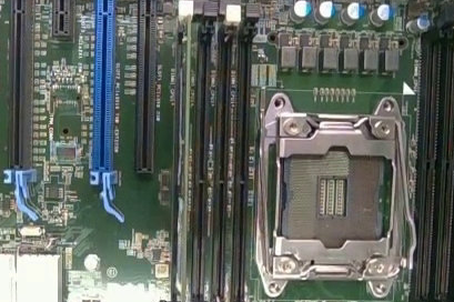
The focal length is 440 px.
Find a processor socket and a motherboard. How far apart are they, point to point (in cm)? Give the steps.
Processor socket: at (335, 219), depth ~ 22.2 cm
Motherboard: at (233, 109), depth ~ 21.9 cm
Gap across the image ~ 7.6 cm
Depth gap = 22.2 - 21.9 = 0.3 cm
Total distance = sqrt(gap across the image**2 + depth gap**2) = sqrt(7.6**2 + 0.3**2) = 7.6 cm
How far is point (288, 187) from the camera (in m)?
0.220
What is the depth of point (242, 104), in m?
0.219
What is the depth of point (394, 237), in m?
0.222
